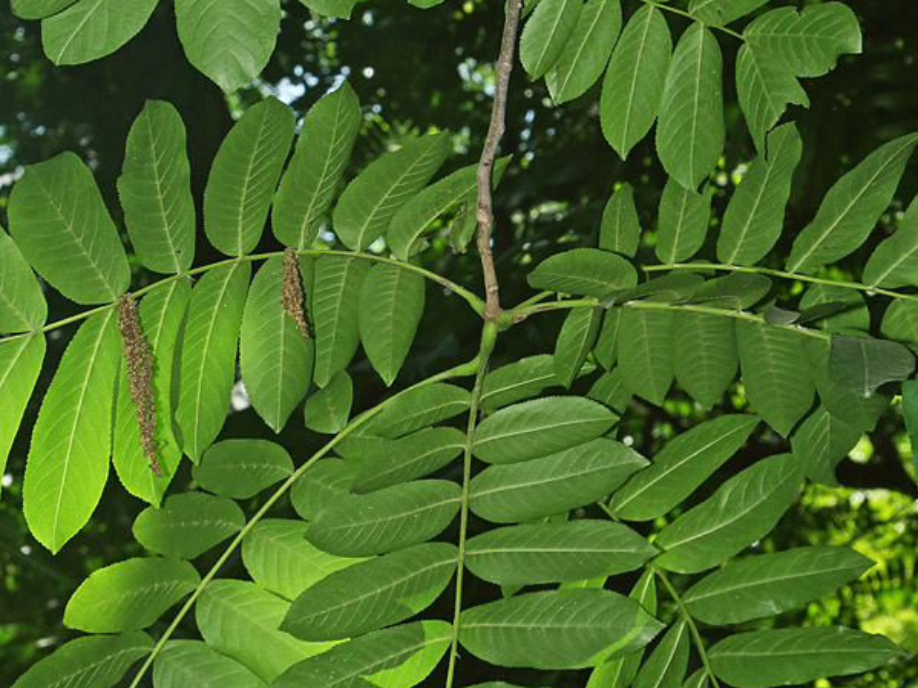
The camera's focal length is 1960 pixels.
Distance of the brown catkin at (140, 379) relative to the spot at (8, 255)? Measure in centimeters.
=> 8.1 cm
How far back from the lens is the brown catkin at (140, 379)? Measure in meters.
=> 0.773 m
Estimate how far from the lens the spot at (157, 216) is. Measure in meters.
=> 0.832 m
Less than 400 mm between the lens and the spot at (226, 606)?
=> no
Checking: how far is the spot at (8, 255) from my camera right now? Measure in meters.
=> 0.805 m
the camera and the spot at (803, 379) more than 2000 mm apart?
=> no
